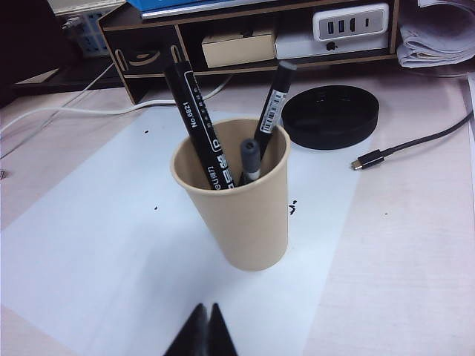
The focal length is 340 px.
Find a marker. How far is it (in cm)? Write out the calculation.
Location: (194, 112)
Endpoints: (184, 124), (209, 115)
Span in pixels = √((209 − 184)² + (124 − 115)²) = 27 px
Real span ≈ 1.7 cm
Distance from the camera = focal length × real span / span in pixels = 340 × 1.7 / 27 = 21.4 cm
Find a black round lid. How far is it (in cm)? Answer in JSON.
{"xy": [329, 114], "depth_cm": 37.2}
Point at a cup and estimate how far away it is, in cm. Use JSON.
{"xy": [237, 215], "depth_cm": 19.9}
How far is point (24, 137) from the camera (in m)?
0.490
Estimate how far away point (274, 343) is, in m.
0.207
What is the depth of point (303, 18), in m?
0.440
